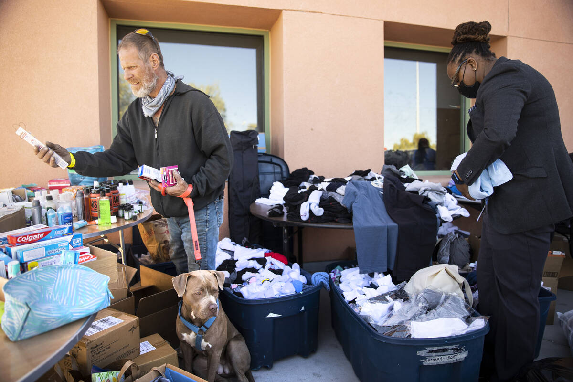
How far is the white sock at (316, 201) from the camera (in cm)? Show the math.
Endpoints: (315, 190), (316, 216)
True span ≈ 23.5 cm
Apparent span = √((316 − 315)² + (216 − 190)²) = 26 px
Focal length ≈ 370 px
Depth = focal length × true span / apparent span = 370 × 23.5 / 26 = 334.4 cm
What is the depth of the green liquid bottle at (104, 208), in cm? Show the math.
Endpoints: (104, 190), (104, 225)
True span ≈ 26.0 cm
Apparent span = 225 − 190 = 35 px
Depth = focal length × true span / apparent span = 370 × 26.0 / 35 = 274.9 cm
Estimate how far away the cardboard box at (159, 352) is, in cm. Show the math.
Endpoints: (132, 360), (175, 350)
True span ≈ 26.3 cm
Apparent span = √((175 − 132)² + (360 − 350)²) = 44 px
Depth = focal length × true span / apparent span = 370 × 26.3 / 44 = 221.2 cm
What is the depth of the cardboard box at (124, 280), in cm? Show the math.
Endpoints: (127, 265), (113, 303)
True span ≈ 28.1 cm
Apparent span = √((127 − 113)² + (303 − 265)²) = 40 px
Depth = focal length × true span / apparent span = 370 × 28.1 / 40 = 259.9 cm
